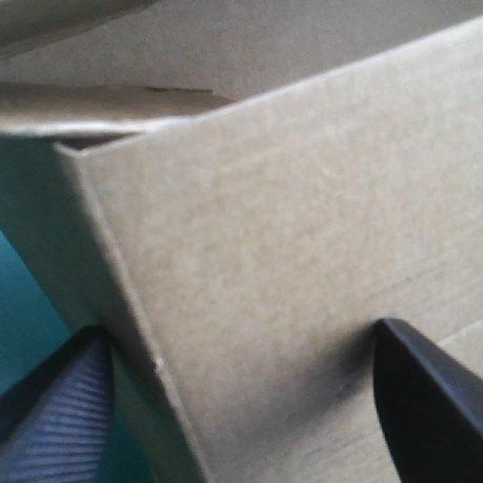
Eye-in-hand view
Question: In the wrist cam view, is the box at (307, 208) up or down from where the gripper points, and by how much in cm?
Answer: 4.1cm up

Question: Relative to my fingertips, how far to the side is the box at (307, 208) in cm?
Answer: 1.1cm to the right

